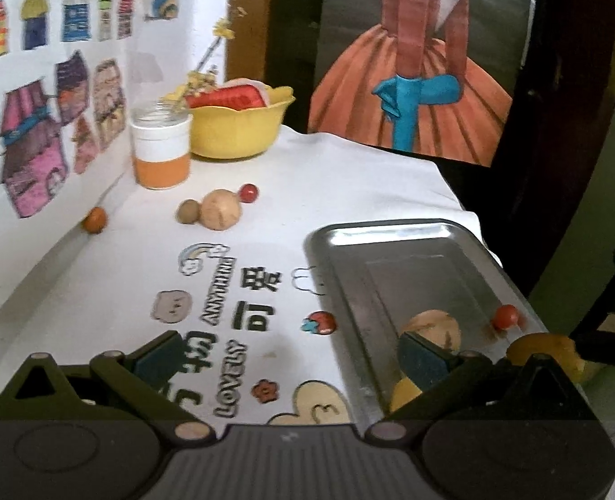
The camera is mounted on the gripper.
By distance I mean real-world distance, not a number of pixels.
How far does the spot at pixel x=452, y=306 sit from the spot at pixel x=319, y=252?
~14.3cm.
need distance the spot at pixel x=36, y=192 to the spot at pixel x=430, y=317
~34.0cm.
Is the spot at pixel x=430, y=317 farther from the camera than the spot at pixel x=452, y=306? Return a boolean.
False
